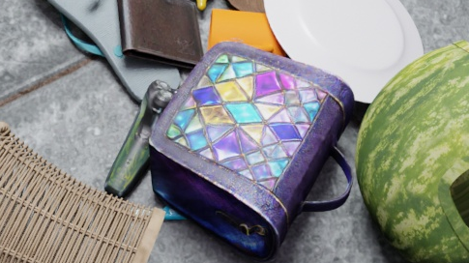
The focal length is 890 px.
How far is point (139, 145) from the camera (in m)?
1.035
